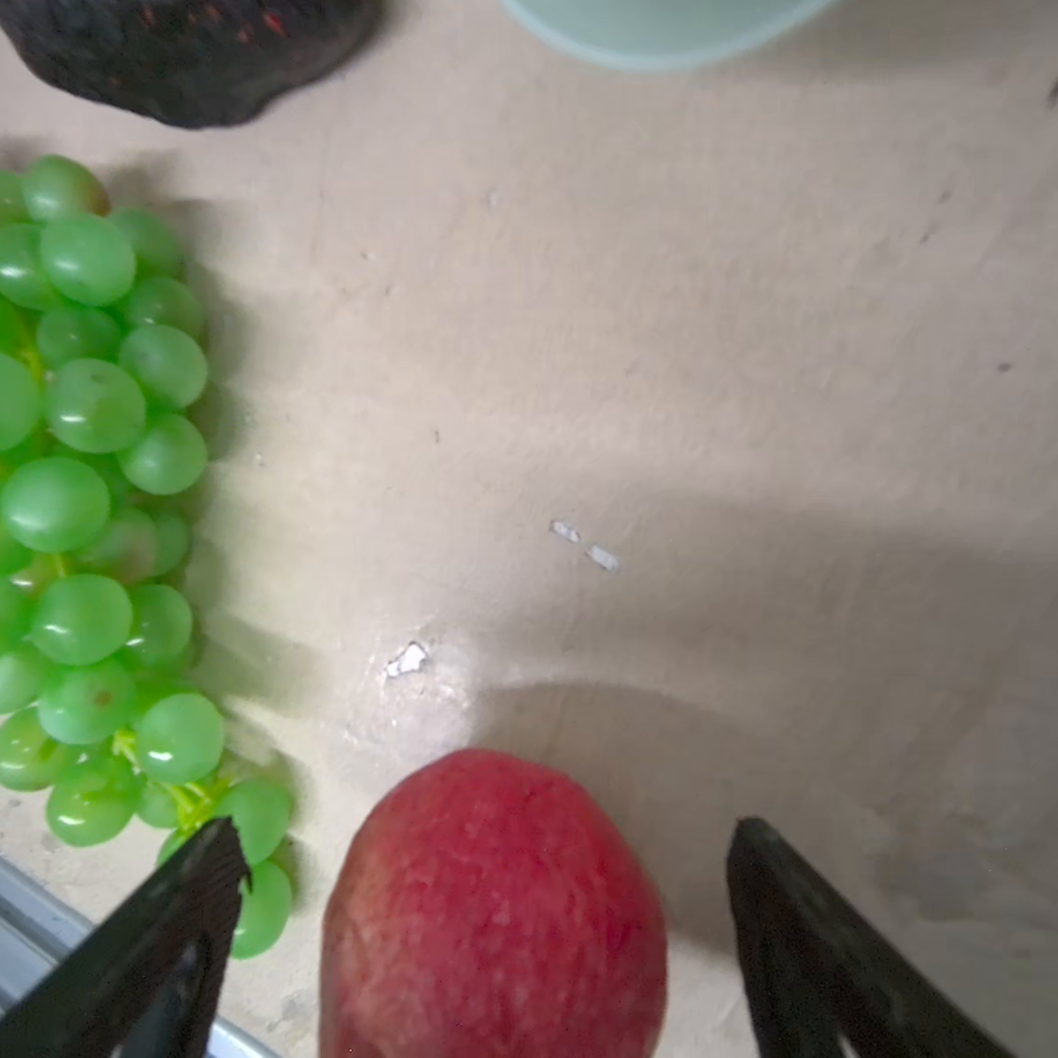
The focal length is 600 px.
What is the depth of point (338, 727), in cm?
14.8
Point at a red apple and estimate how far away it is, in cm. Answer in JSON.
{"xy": [491, 920], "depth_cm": 8.5}
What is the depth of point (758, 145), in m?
0.109
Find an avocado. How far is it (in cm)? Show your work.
Location: (191, 63)
Endpoints: (26, 64), (339, 64)
Apparent size = 339 - 26 = 313 px
Real size ~ 6.8 cm
Depth = focal length * real size / apparent size = 600 * 6.8 / 313 = 13.0 cm
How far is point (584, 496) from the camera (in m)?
0.123
